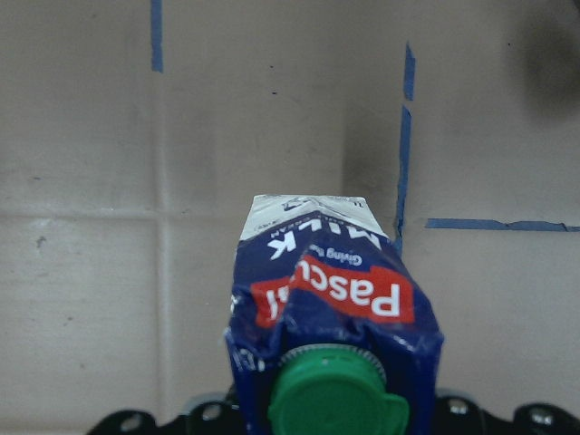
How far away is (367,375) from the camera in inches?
4.45

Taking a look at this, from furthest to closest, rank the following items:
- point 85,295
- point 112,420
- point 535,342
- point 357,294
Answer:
point 535,342
point 85,295
point 357,294
point 112,420

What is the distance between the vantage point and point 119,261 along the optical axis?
0.42 meters

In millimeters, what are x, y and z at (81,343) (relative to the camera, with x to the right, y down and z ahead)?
(-220, 133, 429)

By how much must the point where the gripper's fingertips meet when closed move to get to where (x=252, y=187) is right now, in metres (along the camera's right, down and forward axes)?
(-0.053, -0.087, 0.251)

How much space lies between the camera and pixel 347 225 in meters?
0.18

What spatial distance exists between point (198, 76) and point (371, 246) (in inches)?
11.64

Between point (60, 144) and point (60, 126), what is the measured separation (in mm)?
17

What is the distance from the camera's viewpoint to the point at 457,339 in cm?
45.0

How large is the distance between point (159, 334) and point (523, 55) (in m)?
0.46

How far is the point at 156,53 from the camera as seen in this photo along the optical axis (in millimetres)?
387

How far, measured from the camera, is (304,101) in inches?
15.77

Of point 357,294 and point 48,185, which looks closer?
point 357,294

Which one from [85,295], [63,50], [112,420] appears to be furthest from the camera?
[85,295]

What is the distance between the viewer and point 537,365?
0.46 m

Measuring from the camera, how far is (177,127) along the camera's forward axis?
39.8 cm

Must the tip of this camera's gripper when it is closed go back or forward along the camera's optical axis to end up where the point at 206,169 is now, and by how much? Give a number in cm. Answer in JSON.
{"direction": "forward", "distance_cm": 24.7}

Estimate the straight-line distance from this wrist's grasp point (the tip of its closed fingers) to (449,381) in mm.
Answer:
360

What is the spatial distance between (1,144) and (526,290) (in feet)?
1.79

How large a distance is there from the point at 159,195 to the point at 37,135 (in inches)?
4.89

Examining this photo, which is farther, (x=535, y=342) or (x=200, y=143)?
(x=535, y=342)

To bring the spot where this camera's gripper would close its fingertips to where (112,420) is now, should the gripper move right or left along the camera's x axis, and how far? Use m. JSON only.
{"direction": "left", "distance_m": 0.057}

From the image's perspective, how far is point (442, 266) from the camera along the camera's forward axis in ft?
1.43

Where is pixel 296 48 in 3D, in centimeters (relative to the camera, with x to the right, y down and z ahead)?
(0.1, -15.6, 39.2)

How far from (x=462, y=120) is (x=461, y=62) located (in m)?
0.06

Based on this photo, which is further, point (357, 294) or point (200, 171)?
point (200, 171)

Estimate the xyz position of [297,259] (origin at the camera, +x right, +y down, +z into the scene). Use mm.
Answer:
(1, 16, 152)
